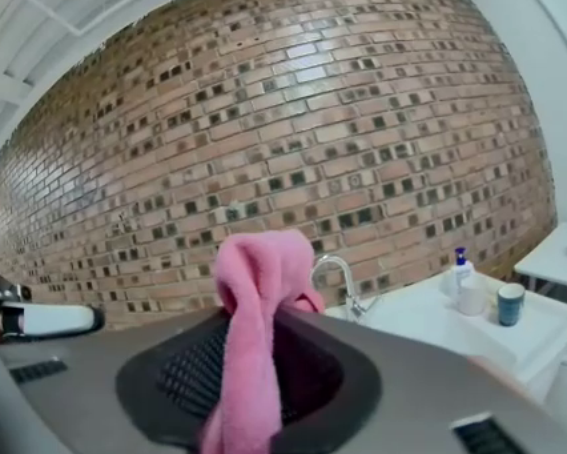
- From where this photo was taken, how far away is the spot at pixel (x=124, y=92)?
A. 0.318 metres
B. 0.637 metres
- B. 0.637 metres
- From where this photo was taken, how far away is the spot at pixel (x=414, y=137)?
A. 0.635 metres
B. 0.424 metres
- A. 0.635 metres
- From where this photo was taken, how far away is the spot at pixel (x=209, y=24)?
A. 0.912 metres
B. 0.390 metres
C. 0.596 metres
- C. 0.596 metres
- From where this photo was taken, how far away is the spot at pixel (x=173, y=35)?
A. 0.602 metres
B. 1.815 metres
C. 3.152 metres
D. 1.045 metres
- A. 0.602 metres
- From where this photo was taken, how far away is the spot at pixel (x=216, y=213)?
A. 0.683 metres
B. 0.364 metres
C. 0.194 metres
- A. 0.683 metres
- From where this photo was taken, how far away is the spot at pixel (x=117, y=140)?
A. 0.995 metres
B. 1.494 metres
C. 0.663 metres
- C. 0.663 metres
